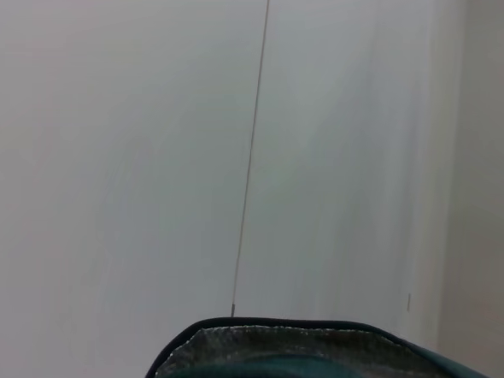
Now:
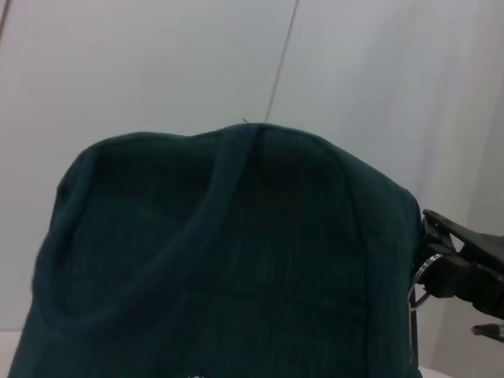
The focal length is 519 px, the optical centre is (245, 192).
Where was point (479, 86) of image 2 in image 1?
[441, 112]
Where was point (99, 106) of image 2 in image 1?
[50, 221]
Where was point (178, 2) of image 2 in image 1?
[133, 81]
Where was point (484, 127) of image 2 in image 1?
[450, 152]
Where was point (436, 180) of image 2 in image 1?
[415, 215]
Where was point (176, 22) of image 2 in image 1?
[133, 103]
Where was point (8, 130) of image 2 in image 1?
out of view
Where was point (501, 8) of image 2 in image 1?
[451, 32]
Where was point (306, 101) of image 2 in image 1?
[283, 162]
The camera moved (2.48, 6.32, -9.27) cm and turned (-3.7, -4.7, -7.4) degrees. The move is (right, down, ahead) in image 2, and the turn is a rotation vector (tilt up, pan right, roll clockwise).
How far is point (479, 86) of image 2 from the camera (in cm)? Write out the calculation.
Same point in image 1: (441, 112)
Lens distortion: small
Corrected for the turn = (441, 112) rotated by (3.7, 4.7, 7.4) degrees = (505, 104)
Disparity in x = 505 - 479 = 26 px
Pixels from centre = 505 - 245 = 260 px
Depth = (focal length · move right - pixels from centre · move ahead) / disparity = (519 · 2.48 - 260 · (-9.27)) / 26 = (1287.12 - (-2410.2)) / 26 = 3697.32 / 26 = 142.2 cm
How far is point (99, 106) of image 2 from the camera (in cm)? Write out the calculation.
Same point in image 1: (50, 221)
Lens distortion: small
Corrected for the turn = (50, 221) rotated by (3.7, 4.7, 7.4) degrees = (97, 165)
Disparity in y = 165 - 106 = 59 px
Pixels from centre = 165 - 192 = -27 px
Depth = (focal length · move down - pixels from centre · move ahead) / disparity = (519 · 6.32 - (-27) · (-9.27)) / 59 = (3280.08 - 250.29) / 59 = 3029.79 / 59 = 51.4 cm
